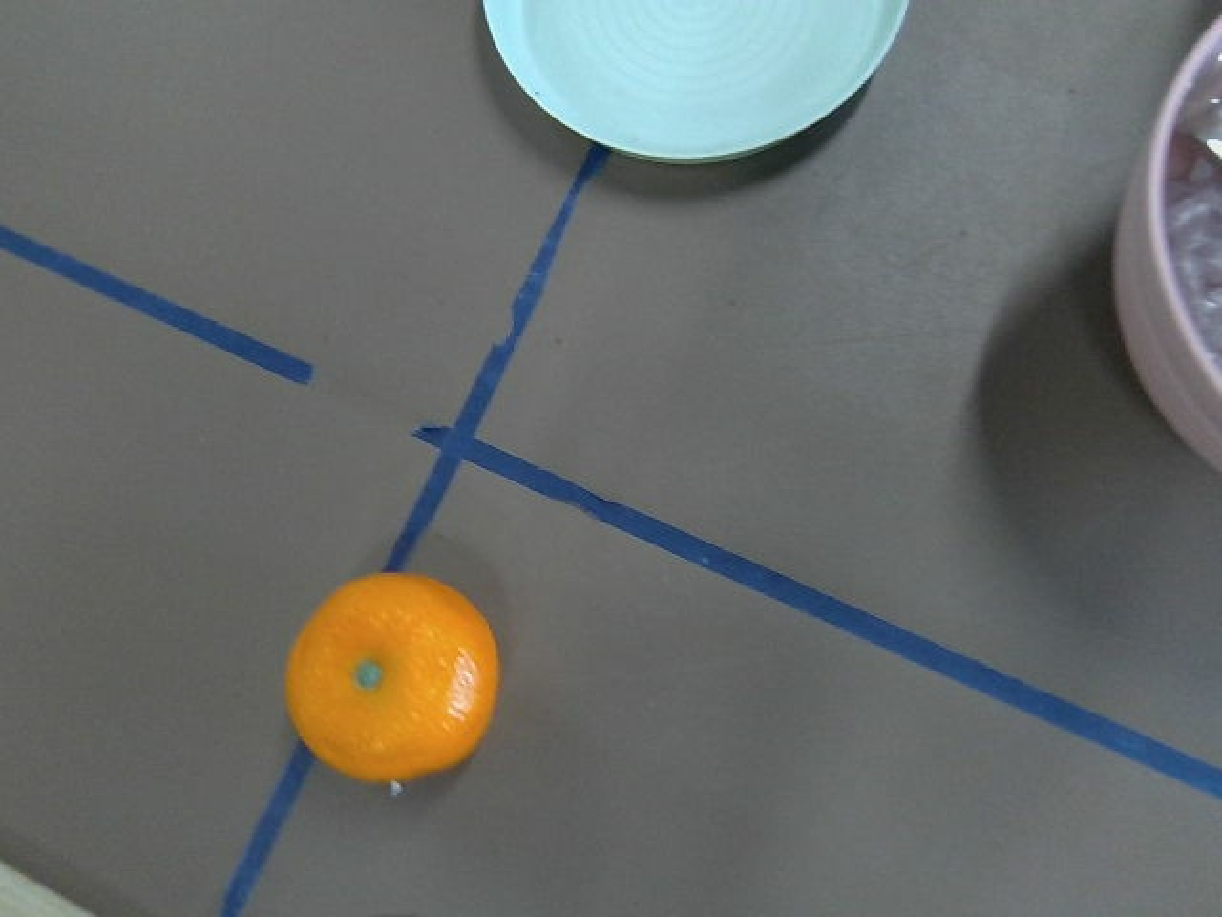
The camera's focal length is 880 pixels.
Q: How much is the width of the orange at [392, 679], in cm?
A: ~7.3 cm.
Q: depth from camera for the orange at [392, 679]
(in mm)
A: ~302 mm.
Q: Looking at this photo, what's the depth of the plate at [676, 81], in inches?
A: ~15.2 in.
